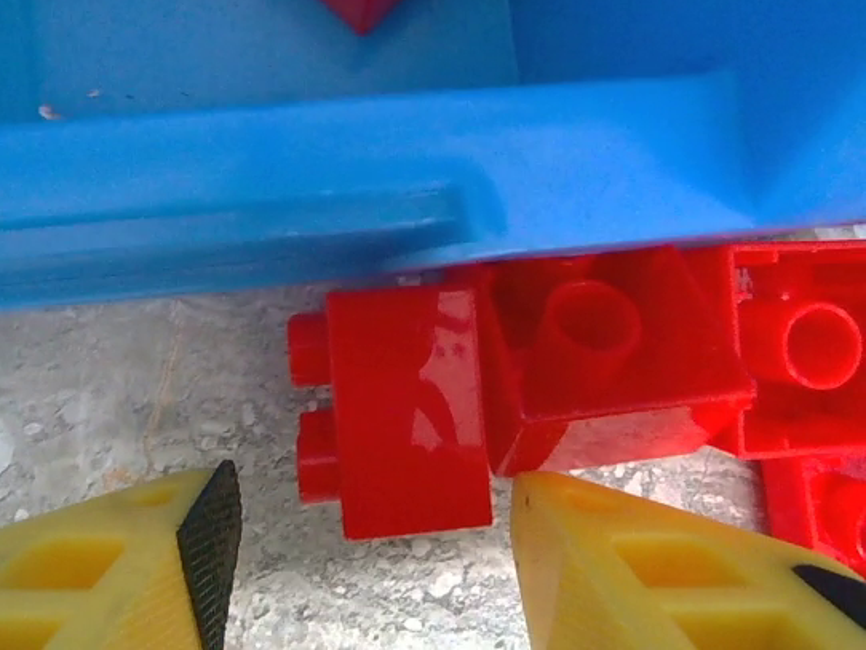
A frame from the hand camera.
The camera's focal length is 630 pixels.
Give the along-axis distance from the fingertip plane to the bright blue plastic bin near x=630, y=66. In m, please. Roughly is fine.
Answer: 0.01 m.
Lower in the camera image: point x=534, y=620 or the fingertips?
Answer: Point x=534, y=620.
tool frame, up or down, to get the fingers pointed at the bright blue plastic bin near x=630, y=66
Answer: Up.
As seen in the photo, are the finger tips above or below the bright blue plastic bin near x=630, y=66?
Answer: Below.
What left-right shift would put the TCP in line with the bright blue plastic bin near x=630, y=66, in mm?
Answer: Right: 31 mm.
